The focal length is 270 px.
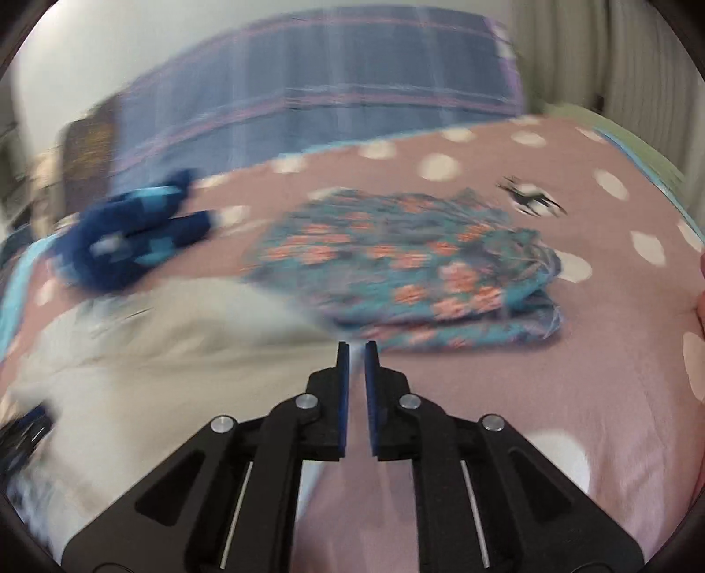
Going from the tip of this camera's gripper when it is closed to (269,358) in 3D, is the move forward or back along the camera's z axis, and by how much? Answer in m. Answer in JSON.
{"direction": "forward", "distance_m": 0.028}

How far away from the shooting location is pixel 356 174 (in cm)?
48.4

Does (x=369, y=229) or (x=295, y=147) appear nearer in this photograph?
(x=369, y=229)

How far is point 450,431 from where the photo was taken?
6.4 centimetres

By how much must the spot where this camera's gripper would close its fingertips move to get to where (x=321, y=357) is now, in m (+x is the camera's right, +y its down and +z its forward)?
(-0.020, 0.009, 0.023)

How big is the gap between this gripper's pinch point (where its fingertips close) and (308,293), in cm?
5.2

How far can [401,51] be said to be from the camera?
605mm

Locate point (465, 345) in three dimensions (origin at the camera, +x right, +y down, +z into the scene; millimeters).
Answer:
(63, 37, 140)

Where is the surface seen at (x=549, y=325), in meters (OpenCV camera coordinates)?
(0.113, 0.026, 0.125)

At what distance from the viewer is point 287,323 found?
157 mm

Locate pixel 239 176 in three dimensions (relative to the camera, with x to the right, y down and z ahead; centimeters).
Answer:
(-25.2, -22.9, 53.7)

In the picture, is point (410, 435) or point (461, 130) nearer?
point (410, 435)

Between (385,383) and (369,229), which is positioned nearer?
(385,383)

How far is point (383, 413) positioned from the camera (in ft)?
0.258

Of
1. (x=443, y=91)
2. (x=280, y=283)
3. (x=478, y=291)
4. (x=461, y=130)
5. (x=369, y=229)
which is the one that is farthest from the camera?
(x=443, y=91)

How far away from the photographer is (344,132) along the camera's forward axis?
656 mm

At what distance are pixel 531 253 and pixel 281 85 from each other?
2.581 ft

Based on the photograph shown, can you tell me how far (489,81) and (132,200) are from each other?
0.981 meters

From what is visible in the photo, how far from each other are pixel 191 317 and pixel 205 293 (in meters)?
0.023

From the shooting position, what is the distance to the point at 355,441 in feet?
0.388

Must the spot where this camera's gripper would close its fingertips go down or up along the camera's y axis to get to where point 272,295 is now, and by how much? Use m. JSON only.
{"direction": "up", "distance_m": 0.027}

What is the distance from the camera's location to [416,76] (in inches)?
24.75

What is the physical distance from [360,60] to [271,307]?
0.808 metres

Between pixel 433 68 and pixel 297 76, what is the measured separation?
41.4 cm

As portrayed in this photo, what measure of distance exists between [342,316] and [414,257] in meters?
0.059

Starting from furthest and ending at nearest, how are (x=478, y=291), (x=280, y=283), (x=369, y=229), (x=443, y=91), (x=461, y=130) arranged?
1. (x=443, y=91)
2. (x=461, y=130)
3. (x=369, y=229)
4. (x=280, y=283)
5. (x=478, y=291)

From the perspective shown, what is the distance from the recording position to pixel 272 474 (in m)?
0.050
